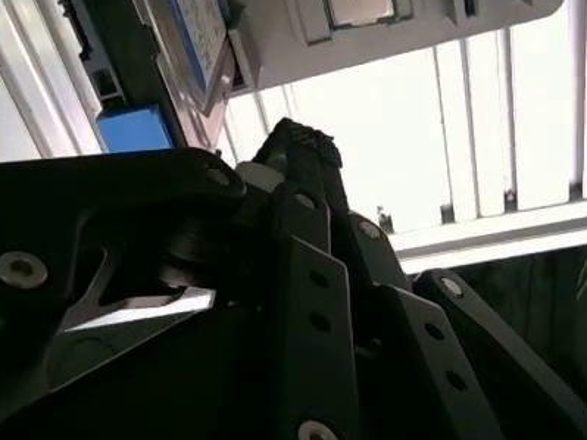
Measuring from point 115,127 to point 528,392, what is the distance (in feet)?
0.434

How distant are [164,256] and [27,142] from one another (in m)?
0.293

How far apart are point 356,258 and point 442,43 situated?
239mm

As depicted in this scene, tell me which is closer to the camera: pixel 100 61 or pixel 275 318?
pixel 275 318

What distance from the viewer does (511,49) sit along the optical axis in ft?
1.063

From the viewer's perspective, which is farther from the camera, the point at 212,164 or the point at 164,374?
the point at 212,164

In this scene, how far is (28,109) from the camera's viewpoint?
1.127ft

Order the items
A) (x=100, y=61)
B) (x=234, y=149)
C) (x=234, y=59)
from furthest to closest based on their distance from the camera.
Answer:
(x=234, y=149)
(x=234, y=59)
(x=100, y=61)

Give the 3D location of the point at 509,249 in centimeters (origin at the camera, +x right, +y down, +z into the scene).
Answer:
(14.3, 1.9, 39.7)

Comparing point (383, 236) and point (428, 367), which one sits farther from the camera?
point (383, 236)

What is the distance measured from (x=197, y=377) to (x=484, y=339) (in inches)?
2.30

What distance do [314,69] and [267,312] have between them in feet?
0.829

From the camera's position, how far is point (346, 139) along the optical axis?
35.5 centimetres

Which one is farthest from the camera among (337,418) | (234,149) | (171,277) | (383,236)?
(234,149)

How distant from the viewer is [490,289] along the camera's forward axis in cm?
146.1

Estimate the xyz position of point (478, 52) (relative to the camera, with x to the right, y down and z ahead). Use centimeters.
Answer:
(10.3, -9.3, 32.5)

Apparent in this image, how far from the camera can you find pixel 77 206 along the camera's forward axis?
0.085m

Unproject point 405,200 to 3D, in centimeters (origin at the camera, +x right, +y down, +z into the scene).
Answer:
(7.2, -1.3, 38.0)

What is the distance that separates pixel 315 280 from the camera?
9.5 cm

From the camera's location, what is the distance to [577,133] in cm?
35.3

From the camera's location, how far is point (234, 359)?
0.081 m

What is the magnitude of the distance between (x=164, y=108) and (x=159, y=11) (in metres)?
0.030

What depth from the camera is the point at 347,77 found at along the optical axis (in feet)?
1.091
